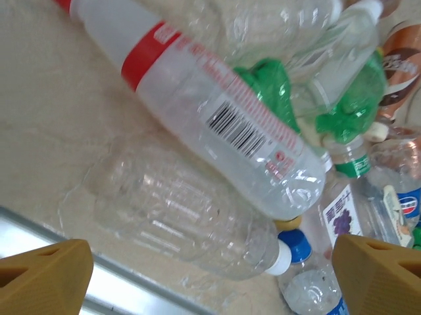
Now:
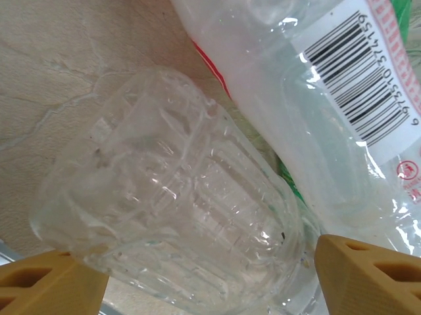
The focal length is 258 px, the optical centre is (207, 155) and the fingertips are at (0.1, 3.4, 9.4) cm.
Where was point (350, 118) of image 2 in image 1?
[236, 147]
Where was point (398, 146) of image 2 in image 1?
[264, 155]
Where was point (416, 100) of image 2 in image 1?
[269, 131]
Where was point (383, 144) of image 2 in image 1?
[256, 156]
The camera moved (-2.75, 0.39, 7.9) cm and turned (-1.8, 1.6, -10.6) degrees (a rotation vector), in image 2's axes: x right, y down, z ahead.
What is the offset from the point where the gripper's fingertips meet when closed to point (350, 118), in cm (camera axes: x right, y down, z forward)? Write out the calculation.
In image 1: (236, 147)
Lens distortion: small
Corrected for the turn = (236, 147) rotated by (1.8, -1.6, 10.6) degrees = (231, 144)
Disparity in x = 231 - 350 = -119 px
Pixels from centre = 231 - 207 = 24 px
Depth = (focal length * move right - pixels from centre * move ahead) / disparity = (258 * (-2.75) - 24 * 7.9) / (-119) = (-709.5 - 189.6) / (-119) = -899.1 / (-119) = 7.6 cm
Right of the camera = (x - centre x) * depth / focal length = (350 - 207) * 7.6 / 258 = 4.2 cm
Down from the camera = (y - centre y) * depth / focal length = (118 - 155) * 7.6 / 258 = -1.1 cm
Offset = (right, down, depth) - fingertips = (4.2, -1.1, 7.6) - (0.1, 3.4, 9.4) = (4.1, -4.5, -1.8) cm
Is that point where the fingertips would close? no
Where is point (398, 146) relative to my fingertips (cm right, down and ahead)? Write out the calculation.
In image 1: (264, 155)
Lens distortion: small
Corrected for the turn = (264, 155) rotated by (1.8, -1.6, 10.6) degrees = (256, 157)
Disparity in x = 256 - 398 = -142 px
Pixels from centre = 256 - 207 = 49 px
Depth = (focal length * move right - pixels from centre * move ahead) / disparity = (258 * (-2.75) - 49 * 7.9) / (-142) = (-709.5 - 387.1) / (-142) = -1096.6 / (-142) = 7.7 cm
Right of the camera = (x - centre x) * depth / focal length = (398 - 207) * 7.7 / 258 = 5.7 cm
Down from the camera = (y - centre y) * depth / focal length = (146 - 155) * 7.7 / 258 = -0.3 cm
Offset = (right, down, depth) - fingertips = (5.7, -0.3, 7.7) - (0.1, 3.4, 9.4) = (5.6, -3.7, -1.7) cm
Is that point where the fingertips would close? no
